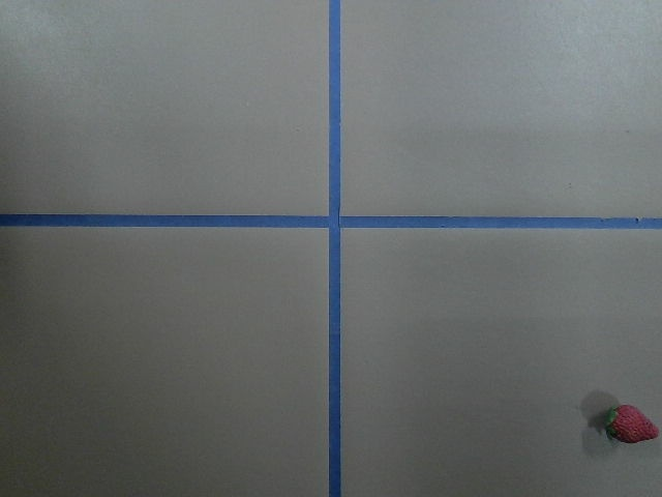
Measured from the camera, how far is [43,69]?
1.326 ft

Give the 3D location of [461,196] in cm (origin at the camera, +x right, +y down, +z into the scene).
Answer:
(11.2, -4.8, 41.5)

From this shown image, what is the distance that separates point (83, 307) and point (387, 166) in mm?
280

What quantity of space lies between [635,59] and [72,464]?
1.948 ft

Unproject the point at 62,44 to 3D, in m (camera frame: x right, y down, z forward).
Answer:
(-0.228, -0.176, 0.405)

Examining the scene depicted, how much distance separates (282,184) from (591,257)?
274 mm

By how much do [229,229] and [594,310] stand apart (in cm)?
32.1

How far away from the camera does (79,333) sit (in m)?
0.397

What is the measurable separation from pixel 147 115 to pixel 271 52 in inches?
4.65

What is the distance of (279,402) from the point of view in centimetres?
40.1

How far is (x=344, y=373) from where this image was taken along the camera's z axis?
40.5cm

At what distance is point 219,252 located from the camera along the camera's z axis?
404 mm

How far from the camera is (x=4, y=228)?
1.304 ft

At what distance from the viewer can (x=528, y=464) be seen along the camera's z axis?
0.408 m

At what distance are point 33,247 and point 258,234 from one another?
185 mm

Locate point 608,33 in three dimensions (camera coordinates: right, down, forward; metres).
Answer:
(0.246, -0.193, 0.425)

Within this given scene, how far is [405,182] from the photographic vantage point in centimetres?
41.3

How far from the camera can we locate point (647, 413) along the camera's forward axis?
41.4 centimetres
